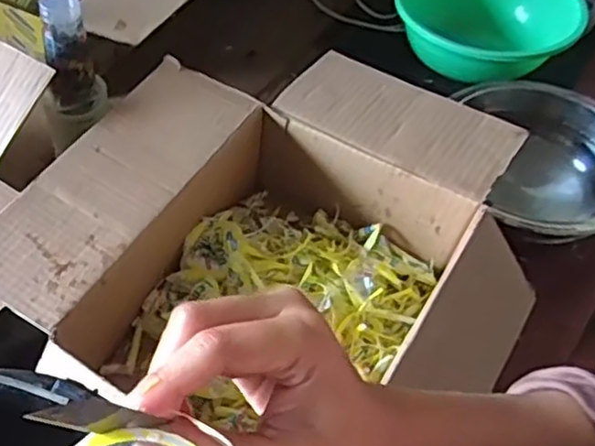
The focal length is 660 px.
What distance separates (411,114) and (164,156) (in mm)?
260

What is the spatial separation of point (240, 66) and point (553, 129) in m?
0.41

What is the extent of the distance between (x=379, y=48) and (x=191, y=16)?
0.29 meters

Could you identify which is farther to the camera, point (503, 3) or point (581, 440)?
point (503, 3)

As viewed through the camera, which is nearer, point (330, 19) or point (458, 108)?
point (458, 108)

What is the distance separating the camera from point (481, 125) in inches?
27.93

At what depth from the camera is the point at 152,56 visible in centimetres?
89.7

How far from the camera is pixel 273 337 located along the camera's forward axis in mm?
225

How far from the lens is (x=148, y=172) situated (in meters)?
0.62

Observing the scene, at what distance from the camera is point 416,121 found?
70.8 cm

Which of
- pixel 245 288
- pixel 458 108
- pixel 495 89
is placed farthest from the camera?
pixel 495 89

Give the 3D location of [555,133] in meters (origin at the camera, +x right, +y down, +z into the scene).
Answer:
(0.298, -0.104, 0.870)

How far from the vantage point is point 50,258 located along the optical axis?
54.2 centimetres

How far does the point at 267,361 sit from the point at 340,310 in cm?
42.2

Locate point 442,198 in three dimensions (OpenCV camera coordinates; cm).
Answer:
(13.2, -2.1, 66.6)

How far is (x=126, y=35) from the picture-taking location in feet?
2.39

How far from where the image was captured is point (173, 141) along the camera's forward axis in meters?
0.64

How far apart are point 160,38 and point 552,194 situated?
0.52 m

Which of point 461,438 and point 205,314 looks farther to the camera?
point 461,438

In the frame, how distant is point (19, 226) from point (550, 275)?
589mm

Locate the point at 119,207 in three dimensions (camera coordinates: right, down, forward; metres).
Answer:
(-0.165, -0.014, 0.590)

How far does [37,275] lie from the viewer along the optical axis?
1.733 ft

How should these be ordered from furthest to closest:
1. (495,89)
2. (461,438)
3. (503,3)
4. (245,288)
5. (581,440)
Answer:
(503,3) → (495,89) → (245,288) → (581,440) → (461,438)
